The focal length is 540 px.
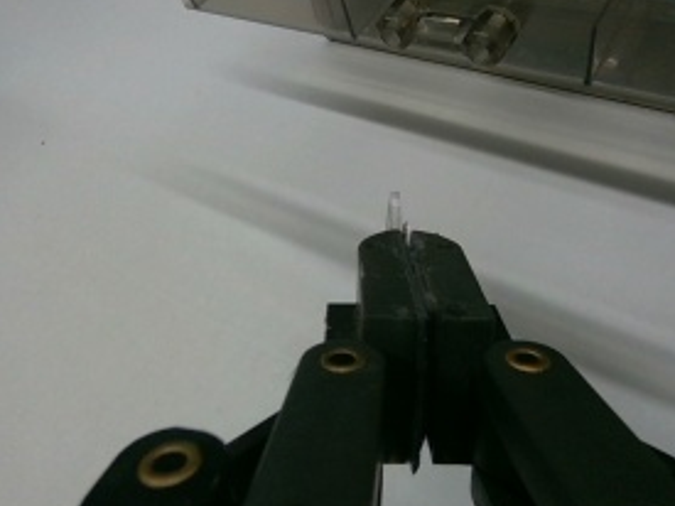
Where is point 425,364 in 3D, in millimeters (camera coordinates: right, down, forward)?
(14, 17, 81)

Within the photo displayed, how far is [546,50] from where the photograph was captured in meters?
0.128

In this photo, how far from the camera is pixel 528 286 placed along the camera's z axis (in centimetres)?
17.8

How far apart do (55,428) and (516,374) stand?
183 millimetres

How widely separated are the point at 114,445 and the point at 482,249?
14.5 centimetres

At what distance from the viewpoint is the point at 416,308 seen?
82 mm

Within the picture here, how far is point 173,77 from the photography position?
0.300 metres

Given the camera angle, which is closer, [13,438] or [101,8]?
[13,438]

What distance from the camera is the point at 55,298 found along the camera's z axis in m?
0.229

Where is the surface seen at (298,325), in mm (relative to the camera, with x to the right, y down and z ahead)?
(-14, 26, 193)

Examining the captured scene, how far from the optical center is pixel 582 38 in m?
0.121

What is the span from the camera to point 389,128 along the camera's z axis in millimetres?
235

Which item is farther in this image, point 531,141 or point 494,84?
point 494,84

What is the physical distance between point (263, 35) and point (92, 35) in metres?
0.129

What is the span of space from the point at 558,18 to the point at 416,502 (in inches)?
5.19

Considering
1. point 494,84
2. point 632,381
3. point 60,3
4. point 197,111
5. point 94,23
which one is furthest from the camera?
point 60,3

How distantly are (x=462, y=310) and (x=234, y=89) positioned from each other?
233mm

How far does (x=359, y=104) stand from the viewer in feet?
0.817

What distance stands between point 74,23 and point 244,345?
29.4 cm

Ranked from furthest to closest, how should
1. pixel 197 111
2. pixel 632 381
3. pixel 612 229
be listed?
pixel 197 111 > pixel 612 229 > pixel 632 381

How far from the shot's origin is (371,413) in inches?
2.45

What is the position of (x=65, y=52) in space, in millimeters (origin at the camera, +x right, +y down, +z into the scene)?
(-174, -129, 346)

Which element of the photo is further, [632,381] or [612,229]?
[612,229]
